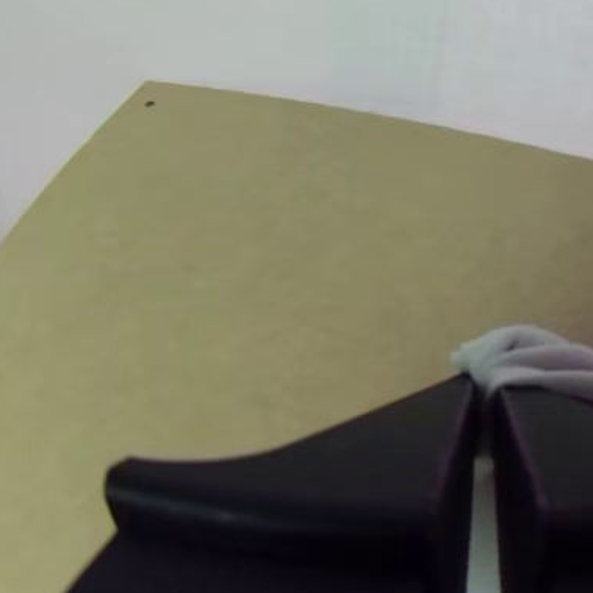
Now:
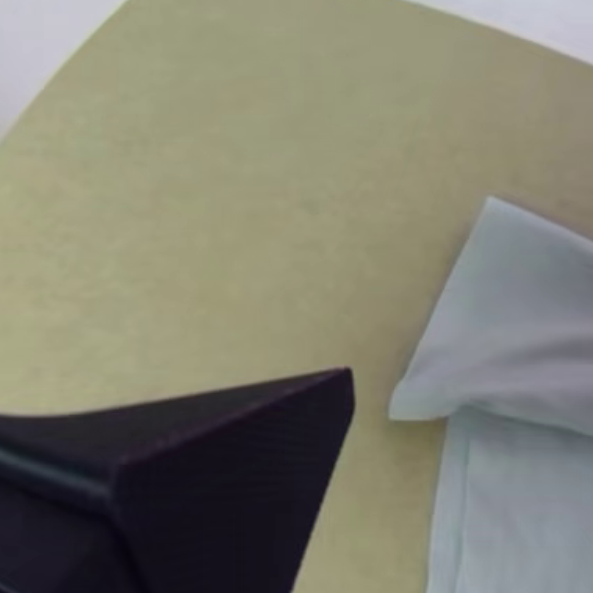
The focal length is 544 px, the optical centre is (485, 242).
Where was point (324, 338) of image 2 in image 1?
hidden
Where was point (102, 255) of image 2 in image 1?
[47, 450]
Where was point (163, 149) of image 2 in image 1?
[108, 325]
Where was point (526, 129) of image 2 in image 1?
[535, 261]
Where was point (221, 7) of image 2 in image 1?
[180, 146]
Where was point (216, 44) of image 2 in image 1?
[171, 193]
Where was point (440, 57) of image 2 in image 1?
[427, 182]
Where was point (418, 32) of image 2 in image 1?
[401, 153]
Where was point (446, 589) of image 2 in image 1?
out of view
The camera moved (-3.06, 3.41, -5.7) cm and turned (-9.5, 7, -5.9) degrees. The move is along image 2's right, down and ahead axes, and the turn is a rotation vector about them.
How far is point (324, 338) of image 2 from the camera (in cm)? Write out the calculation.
In image 1: hidden, so can't triangulate
Depth by eye ≈ 21.3 cm
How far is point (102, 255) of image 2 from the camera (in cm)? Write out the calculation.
In image 1: (47, 450)
Lens distortion: too large to triangulate
Depth by eye ≈ 19.6 cm
